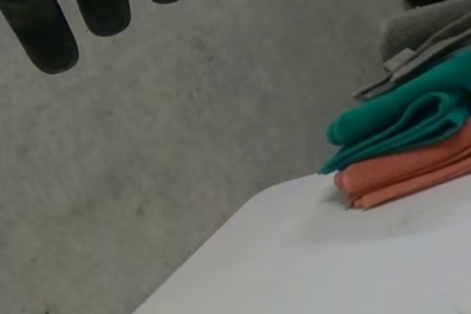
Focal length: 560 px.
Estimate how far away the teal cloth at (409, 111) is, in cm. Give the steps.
Real size: about 7.3 cm
Endpoints: (397, 88), (427, 144)
Size in pixels = sqrt((427 - 397)^2 + (144 - 88)^2) = 64 px
Depth = focal length * real size / size in pixels = 560 * 7.3 / 64 = 63.9 cm
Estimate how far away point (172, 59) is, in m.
0.922
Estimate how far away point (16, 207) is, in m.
0.678
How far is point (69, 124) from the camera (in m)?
0.755
